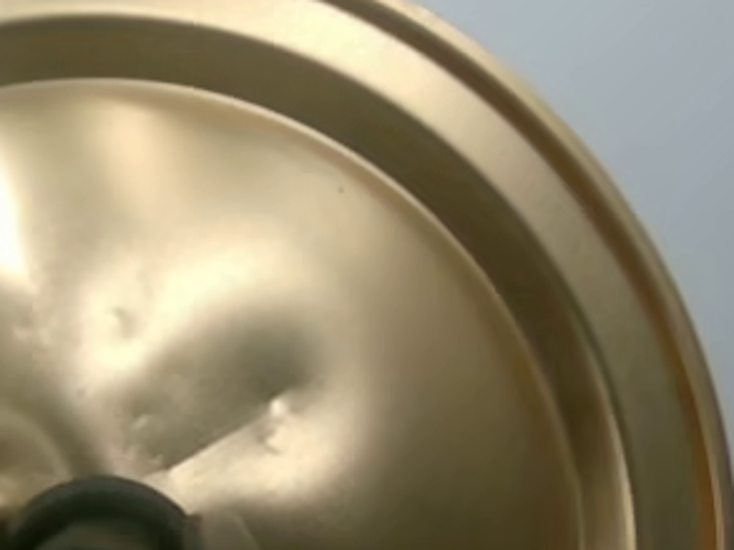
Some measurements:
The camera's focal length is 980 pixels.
[request] depth from camera for pixel (142, 94)
In metres, please.
[reply] 0.154 m.
[request] Give me the depth of pixel (328, 337). In metres, please.
[reply] I'd say 0.155 m.
[request] how far between pixel (162, 202) and pixel (96, 156)
In metres, please.
[reply] Straight line: 0.013 m.
[request] If I'm looking through this camera, how far away is pixel (162, 202) (metres)?
[reply] Its depth is about 0.153 m.
[request] Estimate how far from the lens pixel (312, 169) is. In metres, please.
[reply] 0.158 m or so.
[request] What depth does the camera see pixel (96, 156) at (metres)?
[reply] Roughly 0.152 m.
[request] What's the z-distance of pixel (468, 292) from the camera (metres)?
[reply] That's 0.160 m.
[request] i need the depth for pixel (16, 305)
In metres, please.
[reply] About 0.147 m.
